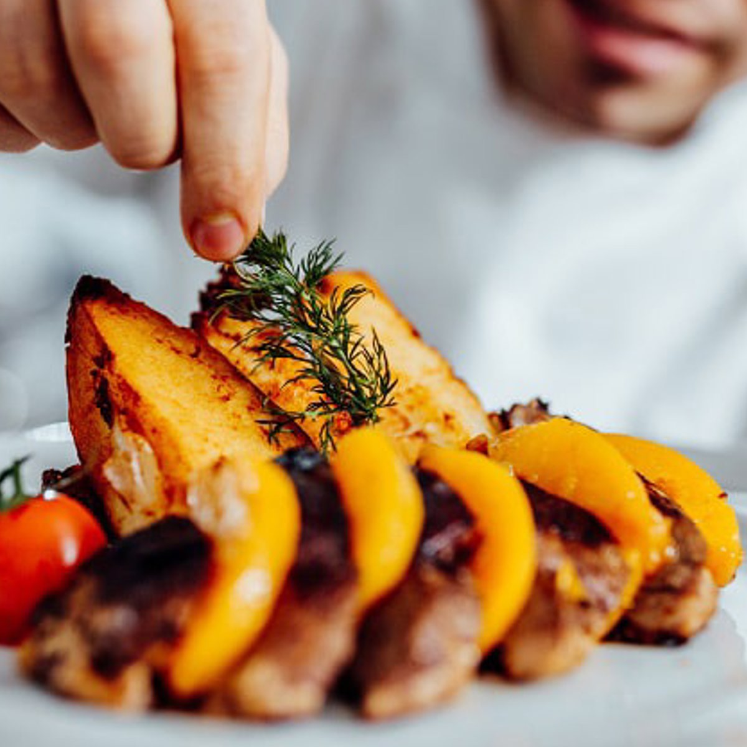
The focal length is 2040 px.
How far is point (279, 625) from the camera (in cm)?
33.0
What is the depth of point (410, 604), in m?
0.338
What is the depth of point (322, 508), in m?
0.350
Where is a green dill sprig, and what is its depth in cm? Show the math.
Pixel: (309, 333)
Edges: (253, 239), (365, 423)
Span in pixels = sqrt((365 - 253)**2 + (423 - 239)**2) = 215 px
Real span ~ 4.9 cm
Depth = focal length * real span / span in pixels = 2040 * 4.9 / 215 = 46.5 cm
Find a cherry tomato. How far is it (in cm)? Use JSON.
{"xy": [22, 556], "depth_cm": 38.5}
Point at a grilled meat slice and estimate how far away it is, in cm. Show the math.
Pixel: (302, 611)
Edges: (273, 715), (327, 461)
Span in pixels = sqrt((327 - 273)**2 + (715 - 461)**2) = 260 px
Real span ~ 4.2 cm
Depth = focal length * real span / span in pixels = 2040 * 4.2 / 260 = 33.0 cm
